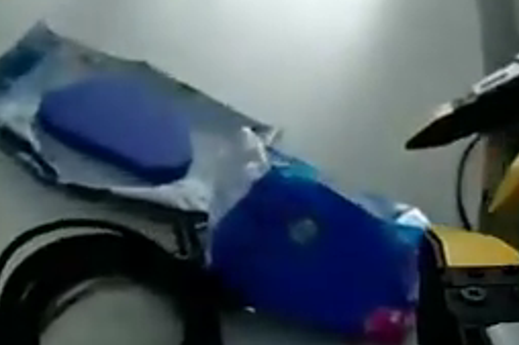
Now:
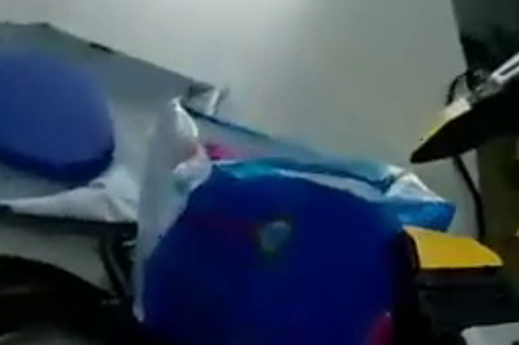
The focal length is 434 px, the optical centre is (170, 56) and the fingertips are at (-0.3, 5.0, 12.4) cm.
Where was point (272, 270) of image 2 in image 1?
[302, 257]
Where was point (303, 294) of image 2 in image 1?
[323, 271]
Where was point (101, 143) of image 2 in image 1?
[182, 156]
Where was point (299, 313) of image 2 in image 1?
[318, 284]
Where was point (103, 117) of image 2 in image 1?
[185, 138]
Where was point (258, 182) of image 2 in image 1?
[299, 184]
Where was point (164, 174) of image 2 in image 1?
[229, 182]
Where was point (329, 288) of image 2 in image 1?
[343, 271]
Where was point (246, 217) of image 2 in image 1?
[286, 212]
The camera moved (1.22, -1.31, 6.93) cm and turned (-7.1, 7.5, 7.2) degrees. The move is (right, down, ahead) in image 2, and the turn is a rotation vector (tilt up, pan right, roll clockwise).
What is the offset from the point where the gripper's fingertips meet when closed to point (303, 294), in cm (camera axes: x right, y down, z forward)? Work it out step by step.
Match in image 1: (323, 271)
Lens distortion: large, but it mostly cancels out here
Corrected for the turn = (323, 271) rotated by (7.1, -7.5, -7.2) degrees = (276, 186)
Shift in y = 186 - 294 = -108 px
Pixels from centre = 186 - 56 = 130 px
Depth = (focal length * move down - pixels from centre * move ahead) / shift = (434 * (-1.31) - 130 * 6.93) / (-108) = (-568.54 - 900.9) / (-108) = -1469.44 / (-108) = 13.6 cm
Right of the camera: about 4.9 cm
Down from the camera: about 8.7 cm
From the fingertips = (right, down, depth) - fingertips = (4.9, 8.7, 13.6) - (-0.3, 5.0, 12.4) = (5.2, 3.7, 1.2) cm
Between the fingers? no
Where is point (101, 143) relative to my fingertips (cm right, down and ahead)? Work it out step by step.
Match in image 1: (182, 156)
Lens distortion: small
Corrected for the turn = (182, 156) rotated by (7.1, -7.5, -7.2) degrees = (134, 102)
Shift in y = 102 - 143 = -41 px
Pixels from centre = 102 - 56 = 46 px
Depth = (focal length * move down - pixels from centre * move ahead) / shift = (434 * (-1.31) - 46 * 6.93) / (-41) = (-568.54 - 318.78) / (-41) = -887.32 / (-41) = 21.6 cm
Right of the camera: about -3.5 cm
Down from the camera: about 4.5 cm
From the fingertips = (right, down, depth) - fingertips = (-3.5, 4.5, 21.6) - (-0.3, 5.0, 12.4) = (-3.2, -0.5, 9.2) cm
Between the fingers? no
